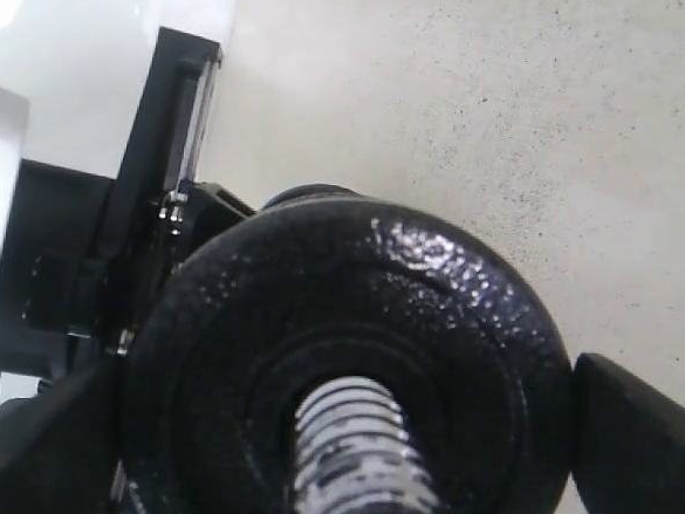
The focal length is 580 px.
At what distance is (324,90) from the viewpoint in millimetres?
484

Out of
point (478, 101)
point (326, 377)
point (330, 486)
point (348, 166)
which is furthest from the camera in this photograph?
point (348, 166)

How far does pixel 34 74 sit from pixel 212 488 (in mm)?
752

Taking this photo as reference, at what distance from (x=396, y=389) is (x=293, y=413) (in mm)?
20

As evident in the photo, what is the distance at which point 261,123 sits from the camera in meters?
0.641

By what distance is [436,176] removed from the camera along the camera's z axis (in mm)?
313

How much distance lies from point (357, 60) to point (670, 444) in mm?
392

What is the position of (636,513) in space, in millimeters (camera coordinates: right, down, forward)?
(45, 39, 90)

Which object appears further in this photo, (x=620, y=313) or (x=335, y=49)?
(x=335, y=49)

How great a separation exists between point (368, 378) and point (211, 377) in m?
0.030

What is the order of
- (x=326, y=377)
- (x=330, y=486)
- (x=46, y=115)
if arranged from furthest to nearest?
1. (x=46, y=115)
2. (x=326, y=377)
3. (x=330, y=486)

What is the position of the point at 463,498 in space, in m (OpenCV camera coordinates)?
(0.014, 0.028, 0.069)

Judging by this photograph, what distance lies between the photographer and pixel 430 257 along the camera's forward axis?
0.334ft

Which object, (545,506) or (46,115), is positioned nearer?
(545,506)

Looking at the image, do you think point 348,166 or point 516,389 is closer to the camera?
point 516,389

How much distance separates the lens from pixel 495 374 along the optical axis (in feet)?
0.345

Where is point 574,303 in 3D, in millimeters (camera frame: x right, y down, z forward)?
(87, 17, 217)

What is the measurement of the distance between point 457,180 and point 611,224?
0.100 m

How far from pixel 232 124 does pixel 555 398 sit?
2.354 ft

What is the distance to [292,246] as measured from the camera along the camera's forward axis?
102mm

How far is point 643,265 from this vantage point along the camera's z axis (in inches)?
7.60

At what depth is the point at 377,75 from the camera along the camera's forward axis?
1.303 ft

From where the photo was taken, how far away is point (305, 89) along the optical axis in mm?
529
